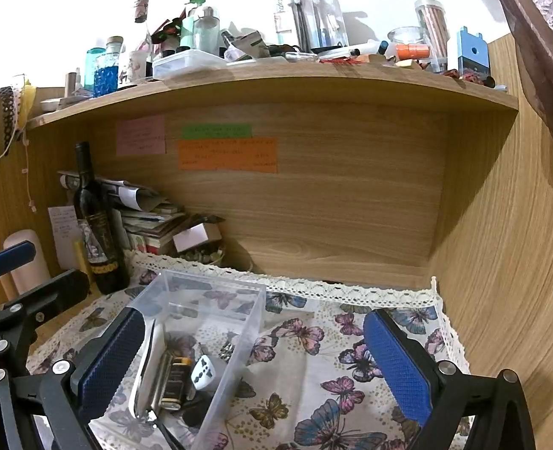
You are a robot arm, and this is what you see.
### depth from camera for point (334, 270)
I'd estimate 49.4 cm.

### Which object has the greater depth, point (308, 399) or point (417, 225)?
Farther: point (417, 225)

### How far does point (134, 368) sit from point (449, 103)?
It comes to 51.1 cm.

